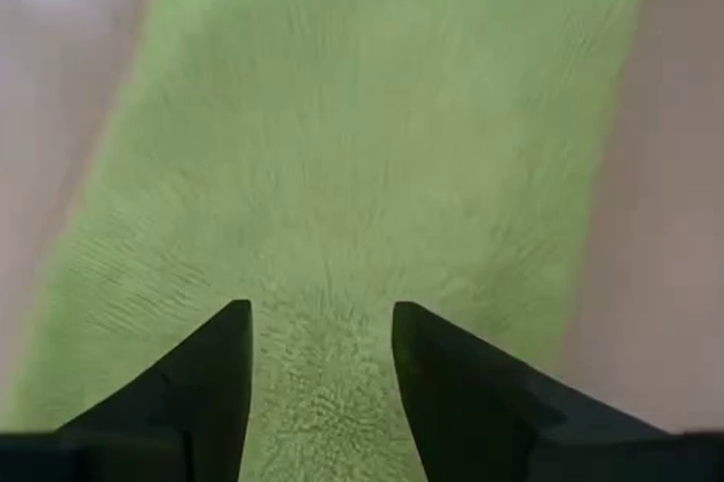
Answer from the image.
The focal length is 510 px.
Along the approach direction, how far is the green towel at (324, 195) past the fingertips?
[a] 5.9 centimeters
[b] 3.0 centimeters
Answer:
[a] 5.9 centimeters
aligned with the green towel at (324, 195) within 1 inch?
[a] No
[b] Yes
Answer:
[b] Yes
